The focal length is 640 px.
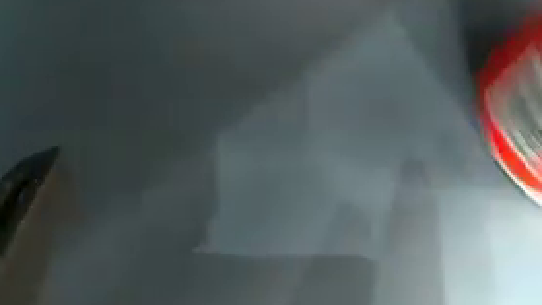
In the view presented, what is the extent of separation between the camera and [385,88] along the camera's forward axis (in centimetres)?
19.3

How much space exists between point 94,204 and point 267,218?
4.9 cm

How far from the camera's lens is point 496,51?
0.199 metres

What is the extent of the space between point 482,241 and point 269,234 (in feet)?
0.202

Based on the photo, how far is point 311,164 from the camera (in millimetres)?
185

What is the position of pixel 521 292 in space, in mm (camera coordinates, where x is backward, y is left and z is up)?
(-178, -71, -40)

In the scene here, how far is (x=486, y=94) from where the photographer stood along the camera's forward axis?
0.604 feet

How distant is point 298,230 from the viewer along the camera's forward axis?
17.9 centimetres

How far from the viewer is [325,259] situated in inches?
6.97

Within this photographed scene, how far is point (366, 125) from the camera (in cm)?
19.0

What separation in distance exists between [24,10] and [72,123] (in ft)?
0.130

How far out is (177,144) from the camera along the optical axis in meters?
0.185

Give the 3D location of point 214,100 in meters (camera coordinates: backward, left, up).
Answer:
(-0.190, 0.017, 0.015)

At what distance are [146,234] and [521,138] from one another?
0.343 ft

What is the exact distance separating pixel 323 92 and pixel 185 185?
0.163 feet

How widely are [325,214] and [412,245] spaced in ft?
0.087

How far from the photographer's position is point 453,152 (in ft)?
0.619

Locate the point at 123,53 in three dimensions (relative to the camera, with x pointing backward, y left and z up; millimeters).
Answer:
(-193, 44, 29)
